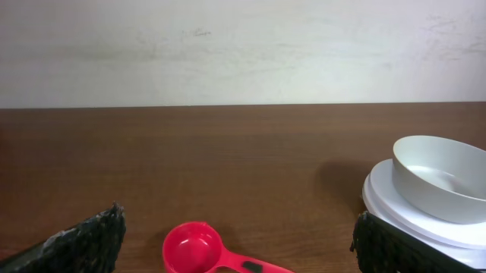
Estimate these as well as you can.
[request] If the camera panned left, would the bowl at x=439, y=164's distance from the centre of the view grow? Answer in JSON.
[reply] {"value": "yes"}
[request] Were the bowl at x=439, y=164 exchanged with an item placed at the very middle of the picture, in which direction, right or left, would the item be carried? Answer in JSON.
[reply] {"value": "right"}
